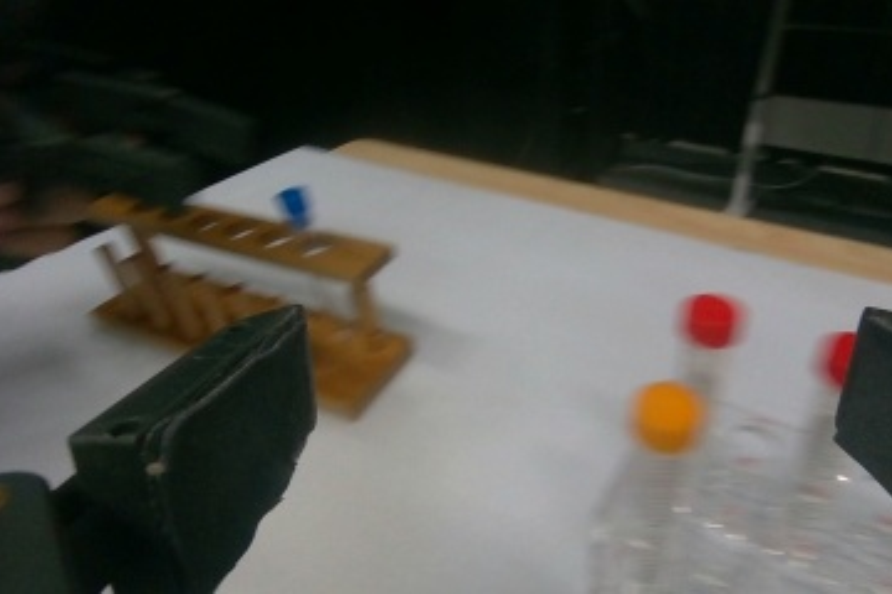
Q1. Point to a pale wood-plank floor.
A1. No pale wood-plank floor in view, so I can't say.

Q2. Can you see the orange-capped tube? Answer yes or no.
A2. Yes.

